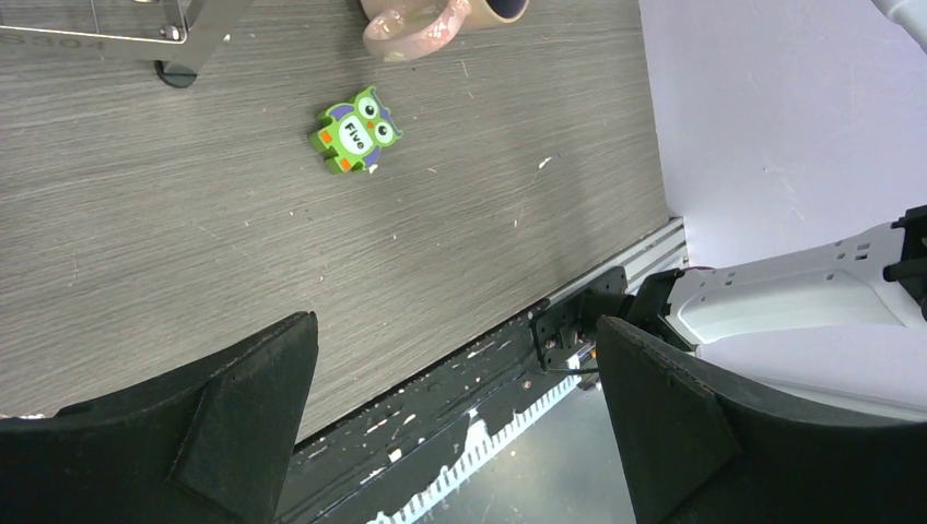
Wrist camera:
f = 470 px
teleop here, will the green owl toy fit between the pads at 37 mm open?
No.
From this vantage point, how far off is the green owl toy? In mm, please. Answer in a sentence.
The camera is 380 mm from the green owl toy.
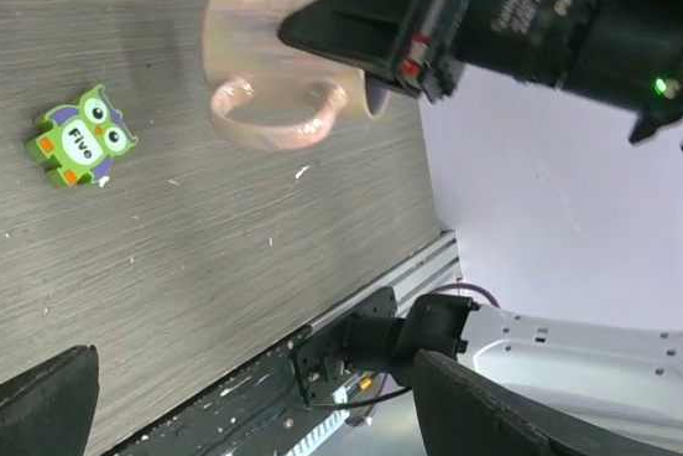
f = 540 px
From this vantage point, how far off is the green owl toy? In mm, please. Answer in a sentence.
The camera is 365 mm from the green owl toy.
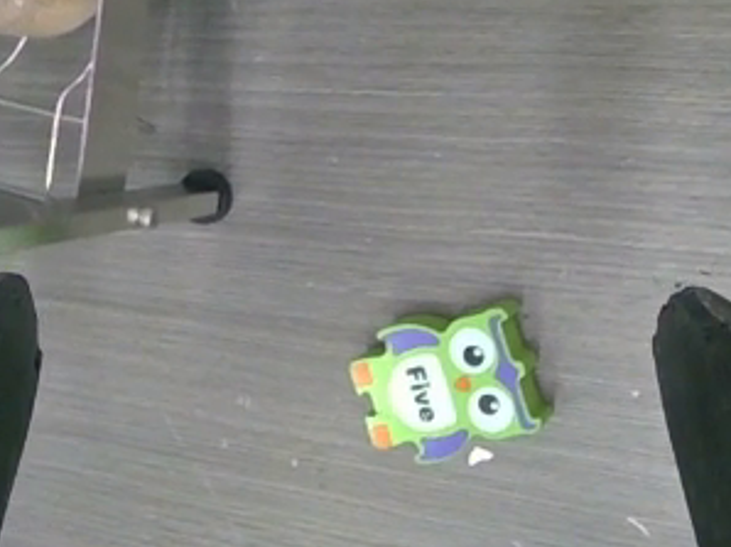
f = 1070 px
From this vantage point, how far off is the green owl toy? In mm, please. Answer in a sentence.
The camera is 405 mm from the green owl toy.
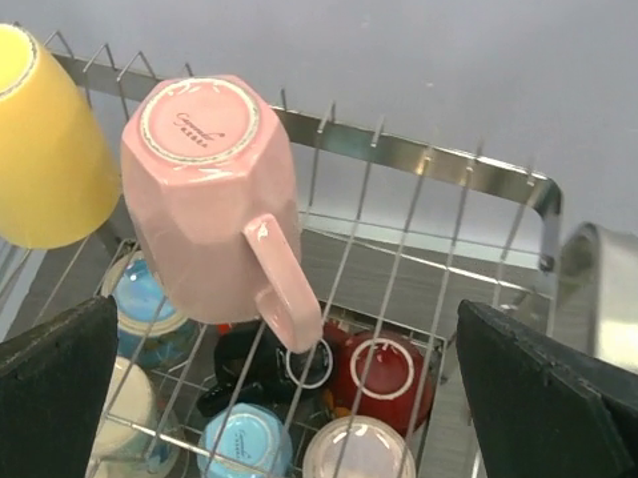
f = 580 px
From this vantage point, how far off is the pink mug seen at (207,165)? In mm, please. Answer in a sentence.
The camera is 220 mm from the pink mug seen at (207,165).
